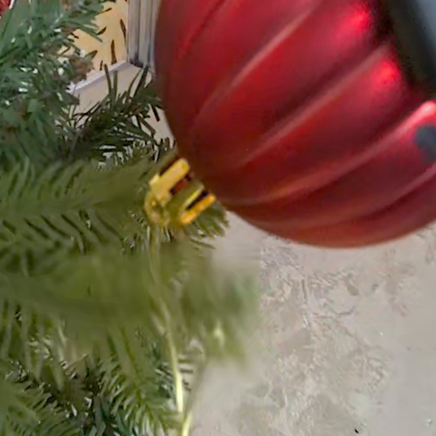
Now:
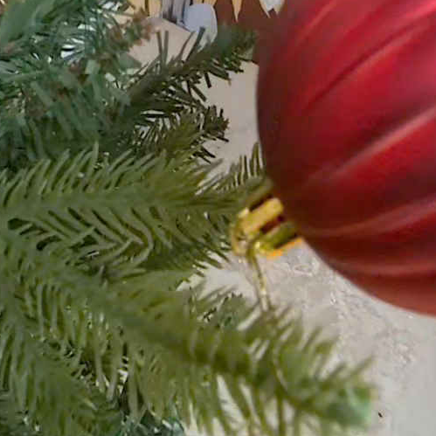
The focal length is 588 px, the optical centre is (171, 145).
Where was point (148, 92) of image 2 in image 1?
[99, 128]
